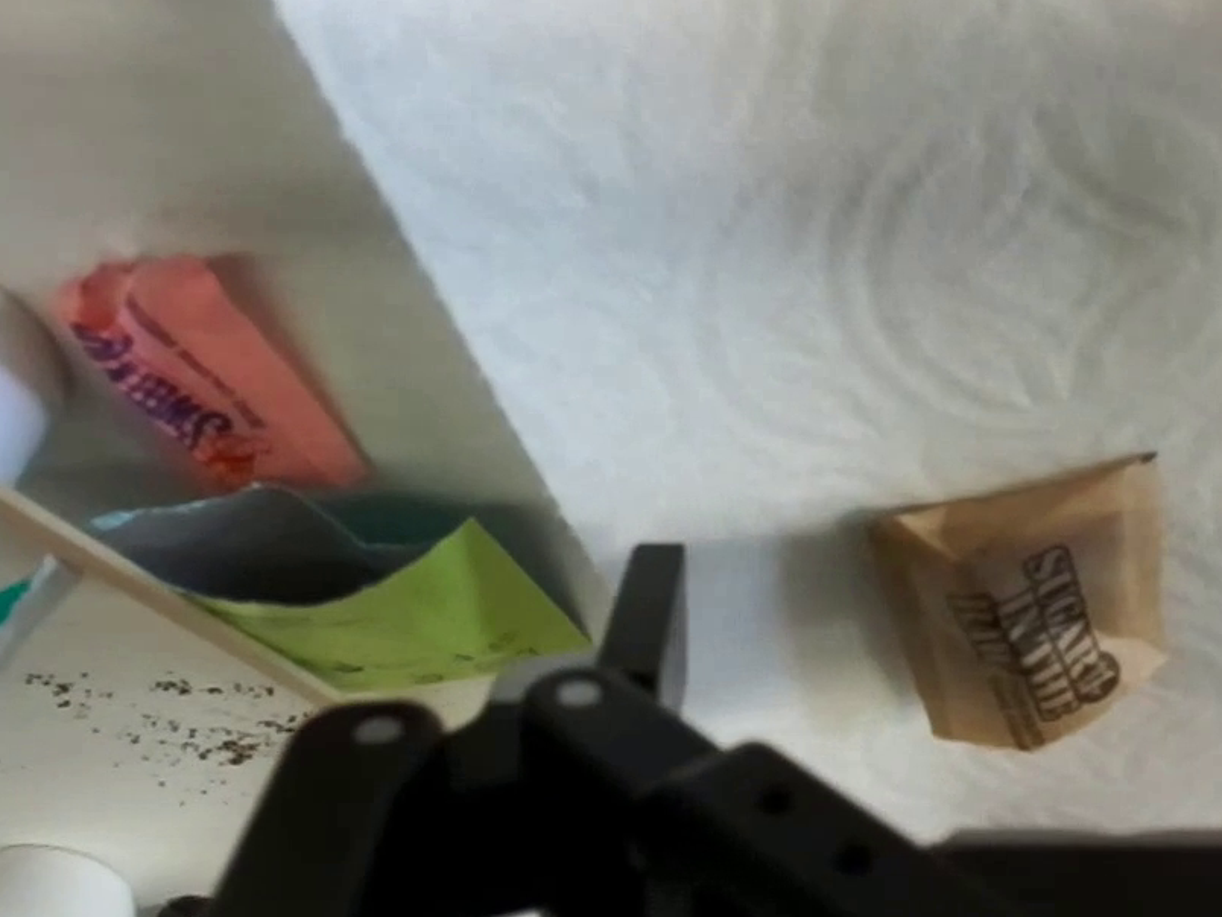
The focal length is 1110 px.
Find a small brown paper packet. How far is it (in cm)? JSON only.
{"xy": [1016, 567], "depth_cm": 17.3}
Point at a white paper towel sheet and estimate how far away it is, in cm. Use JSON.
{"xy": [908, 213], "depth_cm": 14.6}
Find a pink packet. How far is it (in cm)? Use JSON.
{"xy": [172, 342], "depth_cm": 16.0}
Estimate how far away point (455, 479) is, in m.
0.188
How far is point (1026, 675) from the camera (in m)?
0.182
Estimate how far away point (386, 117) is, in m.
0.131
